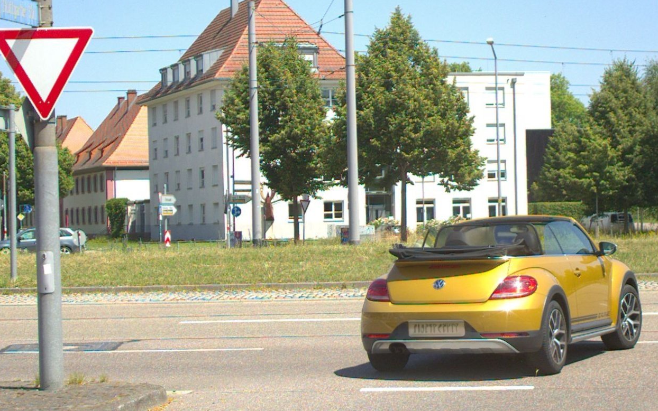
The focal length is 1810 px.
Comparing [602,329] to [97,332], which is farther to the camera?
[97,332]

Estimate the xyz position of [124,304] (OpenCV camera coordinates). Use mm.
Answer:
(-3122, 1510, 27668)

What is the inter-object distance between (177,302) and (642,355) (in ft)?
35.6

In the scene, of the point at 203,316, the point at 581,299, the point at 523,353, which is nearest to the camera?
the point at 523,353

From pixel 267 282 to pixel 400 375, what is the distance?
14.1 metres

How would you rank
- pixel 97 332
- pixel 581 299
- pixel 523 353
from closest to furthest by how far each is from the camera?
pixel 523 353
pixel 581 299
pixel 97 332

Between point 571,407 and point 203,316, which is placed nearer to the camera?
point 571,407

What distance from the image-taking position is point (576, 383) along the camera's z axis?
1565 centimetres

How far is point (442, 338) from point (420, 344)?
31 centimetres

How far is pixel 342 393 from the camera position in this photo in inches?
599

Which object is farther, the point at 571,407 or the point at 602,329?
the point at 602,329

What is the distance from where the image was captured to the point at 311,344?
782 inches

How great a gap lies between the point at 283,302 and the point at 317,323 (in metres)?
3.88

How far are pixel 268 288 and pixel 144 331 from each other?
732cm

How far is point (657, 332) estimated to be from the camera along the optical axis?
67.2ft

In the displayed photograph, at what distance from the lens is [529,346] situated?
15617 millimetres

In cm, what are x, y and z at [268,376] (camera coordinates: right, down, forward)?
(-56, 157, 1670)

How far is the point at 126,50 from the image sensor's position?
1461 cm

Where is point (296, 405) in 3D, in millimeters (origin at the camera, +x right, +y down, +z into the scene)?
(-254, 1567, 14220)

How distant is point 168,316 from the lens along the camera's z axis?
982 inches

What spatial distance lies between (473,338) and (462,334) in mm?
125

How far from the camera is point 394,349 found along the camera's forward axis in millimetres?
16210

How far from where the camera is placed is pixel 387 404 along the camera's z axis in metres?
14.2
